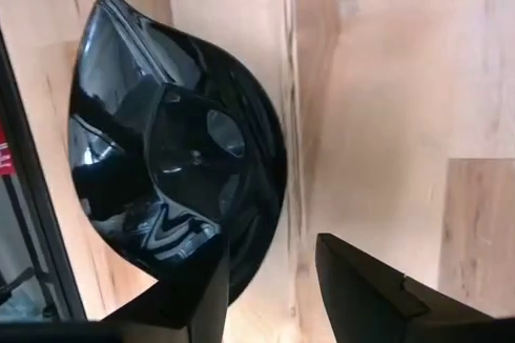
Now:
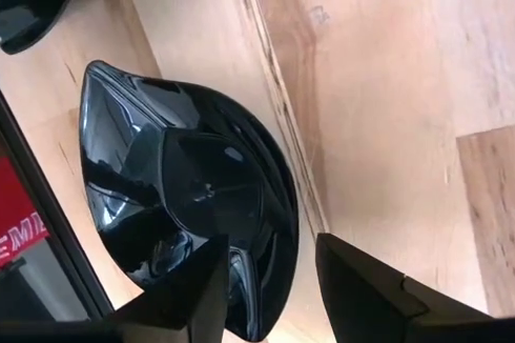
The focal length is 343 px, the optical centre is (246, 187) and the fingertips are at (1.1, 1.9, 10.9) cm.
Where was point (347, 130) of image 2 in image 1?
[349, 128]
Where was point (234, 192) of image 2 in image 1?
[222, 165]
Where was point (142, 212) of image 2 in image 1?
[125, 161]
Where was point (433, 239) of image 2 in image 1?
[401, 251]
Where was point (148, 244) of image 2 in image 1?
[124, 197]
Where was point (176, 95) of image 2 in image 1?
[182, 49]
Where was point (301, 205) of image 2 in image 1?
[287, 192]
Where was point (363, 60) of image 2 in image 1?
[381, 62]
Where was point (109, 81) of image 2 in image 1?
[118, 17]
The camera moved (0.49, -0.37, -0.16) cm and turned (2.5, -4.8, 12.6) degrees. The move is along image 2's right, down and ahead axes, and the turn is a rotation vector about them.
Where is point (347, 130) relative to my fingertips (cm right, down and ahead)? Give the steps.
Same point in image 1: (349, 128)
Lens distortion: small
With the camera's turn undone = (349, 128) rotated by (-2.5, 4.8, -12.6) degrees = (366, 117)
Shift in x = 366 - 347 = 19 px
Pixels from centre = 366 - 246 = 120 px
Depth = (focal length * move right - pixels from centre * move ahead) / shift = (343 * 0.49 - 120 * (-0.16)) / 19 = (168.07 - (-19.2)) / 19 = 187.27 / 19 = 9.9 cm
Right of the camera = (x - centre x) * depth / focal length = (347 - 246) * 9.9 / 343 = 2.9 cm
Down from the camera = (y - centre y) * depth / focal length = (130 - 187) * 9.9 / 343 = -1.6 cm
Offset = (right, down, depth) - fingertips = (2.9, -1.6, 9.9) - (1.1, 1.9, 10.9) = (1.8, -3.5, -1.0) cm
Is that point where the fingertips would close? no
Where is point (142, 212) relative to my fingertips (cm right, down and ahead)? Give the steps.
Same point in image 1: (125, 161)
Lens distortion: small
With the camera's turn undone = (125, 161) rotated by (-2.5, 4.8, -12.6) degrees = (155, 200)
Shift in x = 155 - 142 = 13 px
Pixels from centre = 155 - 246 = -91 px
Depth = (focal length * move right - pixels from centre * move ahead) / shift = (343 * 0.49 - (-91) * (-0.16)) / 13 = (168.07 - 14.56) / 13 = 153.51 / 13 = 11.8 cm
Right of the camera = (x - centre x) * depth / focal length = (142 - 246) * 11.8 / 343 = -3.6 cm
Down from the camera = (y - centre y) * depth / focal length = (212 - 187) * 11.8 / 343 = 0.9 cm
Offset = (right, down, depth) - fingertips = (-3.6, 0.9, 11.8) - (1.1, 1.9, 10.9) = (-4.7, -1.0, 0.9) cm
Is that point where the fingertips would close? maybe
